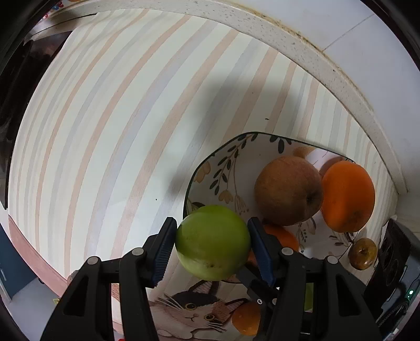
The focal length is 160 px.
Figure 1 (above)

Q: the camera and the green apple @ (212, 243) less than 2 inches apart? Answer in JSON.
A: {"value": false}
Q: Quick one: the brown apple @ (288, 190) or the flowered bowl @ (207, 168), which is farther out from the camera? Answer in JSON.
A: {"value": "flowered bowl"}
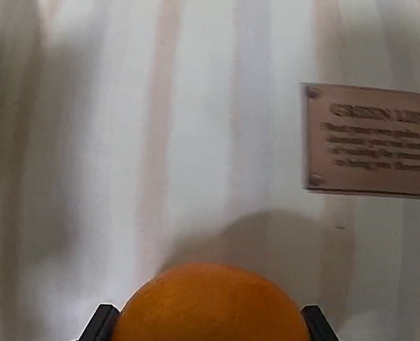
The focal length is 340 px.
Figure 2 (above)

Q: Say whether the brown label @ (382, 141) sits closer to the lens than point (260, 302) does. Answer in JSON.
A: {"value": false}
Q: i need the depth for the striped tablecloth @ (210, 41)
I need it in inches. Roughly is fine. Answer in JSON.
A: {"value_in": 6}
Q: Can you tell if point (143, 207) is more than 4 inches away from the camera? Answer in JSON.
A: {"value": true}
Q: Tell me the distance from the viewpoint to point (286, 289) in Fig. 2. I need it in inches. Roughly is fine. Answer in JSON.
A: {"value_in": 5}
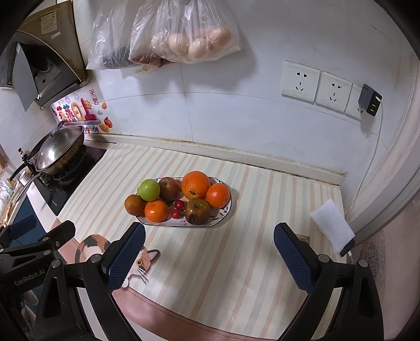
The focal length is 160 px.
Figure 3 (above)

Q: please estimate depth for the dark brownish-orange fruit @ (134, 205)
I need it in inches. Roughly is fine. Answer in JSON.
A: {"value_in": 15}
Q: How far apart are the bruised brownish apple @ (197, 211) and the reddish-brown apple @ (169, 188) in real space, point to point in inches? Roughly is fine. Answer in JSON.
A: {"value_in": 4}
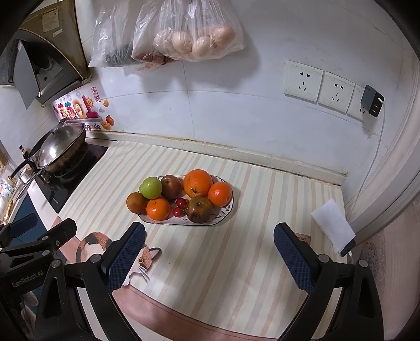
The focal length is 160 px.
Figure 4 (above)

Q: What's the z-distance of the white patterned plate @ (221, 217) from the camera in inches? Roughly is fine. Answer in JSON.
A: {"value_in": 16}
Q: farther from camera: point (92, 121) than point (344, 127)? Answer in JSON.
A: {"value": true}
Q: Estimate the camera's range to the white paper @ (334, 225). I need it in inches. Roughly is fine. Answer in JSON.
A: {"value_in": 13}
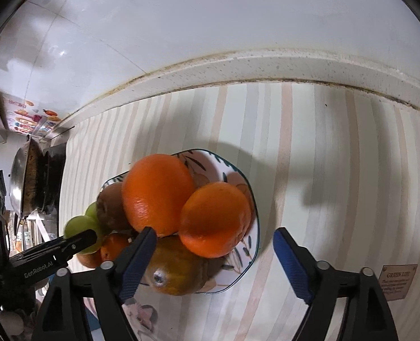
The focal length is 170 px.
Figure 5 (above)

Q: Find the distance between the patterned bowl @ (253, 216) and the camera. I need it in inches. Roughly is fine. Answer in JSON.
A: {"value_in": 6}
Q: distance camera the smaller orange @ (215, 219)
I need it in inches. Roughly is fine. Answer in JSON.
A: {"value_in": 5}
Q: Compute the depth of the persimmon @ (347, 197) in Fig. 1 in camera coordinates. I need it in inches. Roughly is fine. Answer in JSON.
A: {"value_in": 5}
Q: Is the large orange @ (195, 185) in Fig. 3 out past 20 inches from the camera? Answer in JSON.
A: {"value": false}
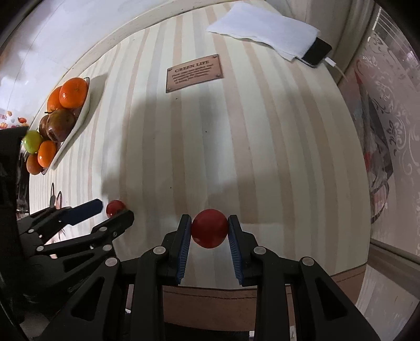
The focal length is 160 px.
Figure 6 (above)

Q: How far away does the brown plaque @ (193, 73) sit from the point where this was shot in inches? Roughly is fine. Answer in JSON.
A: {"value_in": 7}
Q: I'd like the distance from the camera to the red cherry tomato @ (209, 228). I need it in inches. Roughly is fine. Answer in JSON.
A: {"value_in": 4}
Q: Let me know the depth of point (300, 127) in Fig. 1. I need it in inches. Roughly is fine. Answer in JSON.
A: {"value_in": 7}
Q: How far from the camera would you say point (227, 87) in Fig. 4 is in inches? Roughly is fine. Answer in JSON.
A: {"value_in": 15}
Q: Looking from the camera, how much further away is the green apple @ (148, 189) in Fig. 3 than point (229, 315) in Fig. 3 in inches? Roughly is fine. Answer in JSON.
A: {"value_in": 5}
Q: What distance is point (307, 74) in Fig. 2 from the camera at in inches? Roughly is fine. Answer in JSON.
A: {"value_in": 6}
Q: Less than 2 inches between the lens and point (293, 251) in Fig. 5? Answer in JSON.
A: {"value": false}
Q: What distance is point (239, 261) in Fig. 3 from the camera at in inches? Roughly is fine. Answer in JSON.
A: {"value_in": 13}
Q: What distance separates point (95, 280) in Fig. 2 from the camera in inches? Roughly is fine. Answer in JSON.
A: {"value_in": 6}
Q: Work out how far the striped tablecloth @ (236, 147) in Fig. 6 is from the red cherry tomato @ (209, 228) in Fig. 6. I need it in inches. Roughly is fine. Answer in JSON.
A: {"value_in": 4}
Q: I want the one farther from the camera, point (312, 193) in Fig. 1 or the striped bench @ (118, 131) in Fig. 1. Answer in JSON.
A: {"value": "striped bench @ (118, 131) in Fig. 1"}
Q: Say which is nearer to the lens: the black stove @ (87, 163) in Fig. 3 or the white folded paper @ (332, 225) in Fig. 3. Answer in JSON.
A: {"value": "white folded paper"}
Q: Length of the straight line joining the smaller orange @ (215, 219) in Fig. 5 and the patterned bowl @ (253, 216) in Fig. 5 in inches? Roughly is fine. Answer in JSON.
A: {"value_in": 2}
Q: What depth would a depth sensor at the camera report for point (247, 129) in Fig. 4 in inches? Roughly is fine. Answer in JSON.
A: {"value_in": 18}
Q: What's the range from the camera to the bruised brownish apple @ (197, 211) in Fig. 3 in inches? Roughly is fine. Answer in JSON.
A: {"value_in": 14}
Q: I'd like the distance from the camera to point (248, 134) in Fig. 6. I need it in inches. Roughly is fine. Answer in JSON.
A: {"value_in": 6}
